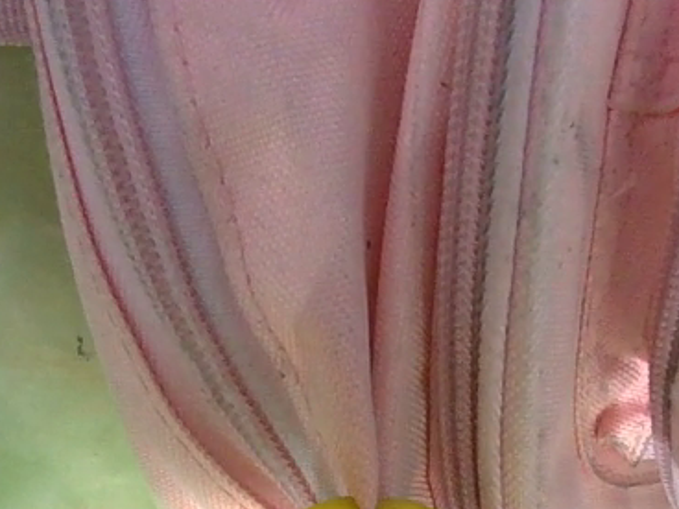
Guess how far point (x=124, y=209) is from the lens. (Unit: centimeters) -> Its depth is about 9.6 centimeters.
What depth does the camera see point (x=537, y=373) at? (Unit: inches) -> 3.7 inches, roughly.
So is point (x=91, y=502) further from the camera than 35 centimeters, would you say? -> No.
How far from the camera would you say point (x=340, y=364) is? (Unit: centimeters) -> The camera is 9.2 centimeters from point (x=340, y=364).
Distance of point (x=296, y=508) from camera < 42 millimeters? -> No.
